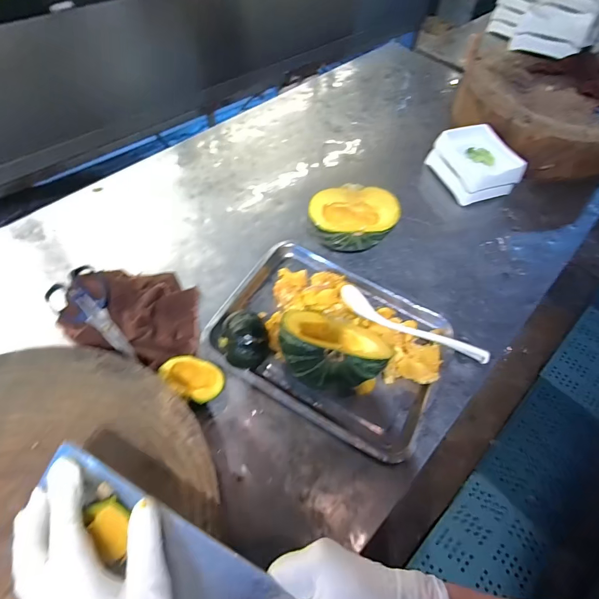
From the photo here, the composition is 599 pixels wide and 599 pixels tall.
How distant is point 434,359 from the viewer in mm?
538

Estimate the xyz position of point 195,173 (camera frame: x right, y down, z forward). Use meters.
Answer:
(-0.222, -0.271, 0.773)

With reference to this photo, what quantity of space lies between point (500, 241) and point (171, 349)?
0.642 m

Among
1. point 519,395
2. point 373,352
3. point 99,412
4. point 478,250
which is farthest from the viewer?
point 519,395

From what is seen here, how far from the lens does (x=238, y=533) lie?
17.64 inches

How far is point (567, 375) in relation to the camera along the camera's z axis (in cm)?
127.2

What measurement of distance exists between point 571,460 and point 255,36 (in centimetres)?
221.0

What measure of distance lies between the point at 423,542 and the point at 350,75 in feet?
4.467

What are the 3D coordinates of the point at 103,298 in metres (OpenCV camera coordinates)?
(-0.295, -0.002, 0.542)

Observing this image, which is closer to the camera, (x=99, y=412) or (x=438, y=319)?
(x=99, y=412)

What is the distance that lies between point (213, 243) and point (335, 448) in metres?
0.421

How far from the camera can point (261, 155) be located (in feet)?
2.679

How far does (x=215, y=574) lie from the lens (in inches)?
11.25

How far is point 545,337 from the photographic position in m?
1.324

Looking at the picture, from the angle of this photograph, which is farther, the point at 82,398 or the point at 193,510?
the point at 82,398

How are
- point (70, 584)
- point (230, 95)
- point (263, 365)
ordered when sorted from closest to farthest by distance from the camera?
point (70, 584)
point (263, 365)
point (230, 95)

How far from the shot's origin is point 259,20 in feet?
5.782

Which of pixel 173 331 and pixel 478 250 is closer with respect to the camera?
pixel 173 331

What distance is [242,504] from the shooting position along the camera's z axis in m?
0.458

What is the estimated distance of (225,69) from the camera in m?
1.871

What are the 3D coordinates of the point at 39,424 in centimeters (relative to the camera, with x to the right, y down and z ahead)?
(-27.6, 13.2, 38.2)

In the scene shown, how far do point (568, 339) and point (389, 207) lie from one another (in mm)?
1129

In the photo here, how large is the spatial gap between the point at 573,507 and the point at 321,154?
117.7cm
